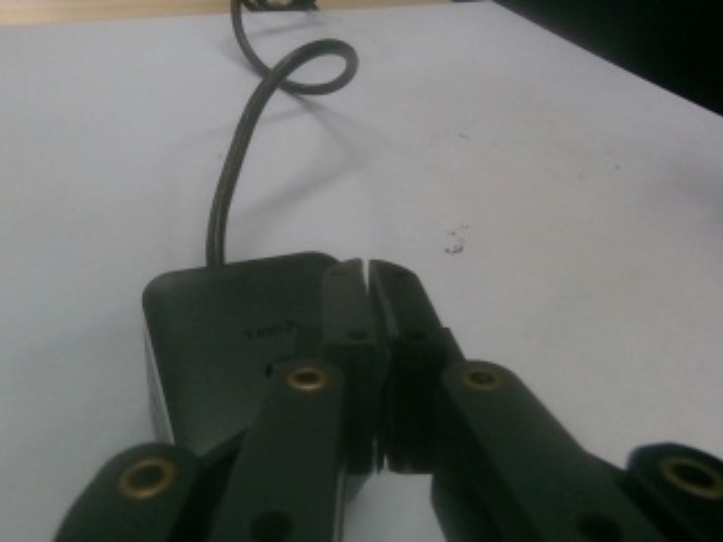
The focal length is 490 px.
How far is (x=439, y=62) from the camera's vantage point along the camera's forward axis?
0.447m

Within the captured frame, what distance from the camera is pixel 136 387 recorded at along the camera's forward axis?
0.161m

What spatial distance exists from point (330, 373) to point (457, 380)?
0.060ft

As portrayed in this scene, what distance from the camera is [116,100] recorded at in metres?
0.275

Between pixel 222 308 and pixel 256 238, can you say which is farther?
pixel 256 238

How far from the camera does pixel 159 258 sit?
0.202 m

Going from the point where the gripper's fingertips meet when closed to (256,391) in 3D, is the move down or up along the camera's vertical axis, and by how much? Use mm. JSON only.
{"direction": "down", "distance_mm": 21}

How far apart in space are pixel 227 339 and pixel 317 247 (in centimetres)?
12.2

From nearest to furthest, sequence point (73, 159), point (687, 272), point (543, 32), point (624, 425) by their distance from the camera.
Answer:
point (624, 425), point (73, 159), point (687, 272), point (543, 32)

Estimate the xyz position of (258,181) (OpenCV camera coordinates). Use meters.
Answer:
(-0.055, -0.048, 0.257)

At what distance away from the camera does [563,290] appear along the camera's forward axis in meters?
0.261

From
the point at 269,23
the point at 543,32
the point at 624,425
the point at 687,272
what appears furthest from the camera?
the point at 543,32

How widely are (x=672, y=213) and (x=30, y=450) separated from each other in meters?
0.390

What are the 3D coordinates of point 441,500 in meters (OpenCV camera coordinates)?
(0.012, 0.035, 0.075)

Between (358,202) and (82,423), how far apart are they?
171 millimetres

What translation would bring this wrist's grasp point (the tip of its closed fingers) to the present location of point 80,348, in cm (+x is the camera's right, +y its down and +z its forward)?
(-10.0, 2.1, 5.2)

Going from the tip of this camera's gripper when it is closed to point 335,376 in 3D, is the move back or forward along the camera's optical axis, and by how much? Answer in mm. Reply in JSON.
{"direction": "back", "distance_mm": 40}

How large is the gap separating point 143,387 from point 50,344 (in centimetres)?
3.7

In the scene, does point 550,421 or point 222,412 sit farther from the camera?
point 222,412

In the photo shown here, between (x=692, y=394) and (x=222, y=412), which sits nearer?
(x=222, y=412)

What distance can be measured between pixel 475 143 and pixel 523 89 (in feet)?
0.450

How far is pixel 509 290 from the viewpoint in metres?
0.250

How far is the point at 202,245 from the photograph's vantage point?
0.214 meters

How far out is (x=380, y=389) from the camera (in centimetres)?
8.1

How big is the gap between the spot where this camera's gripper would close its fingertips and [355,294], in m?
0.018

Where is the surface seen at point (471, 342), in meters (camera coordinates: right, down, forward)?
(0.047, 0.031, 0.218)

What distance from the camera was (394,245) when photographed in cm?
25.1
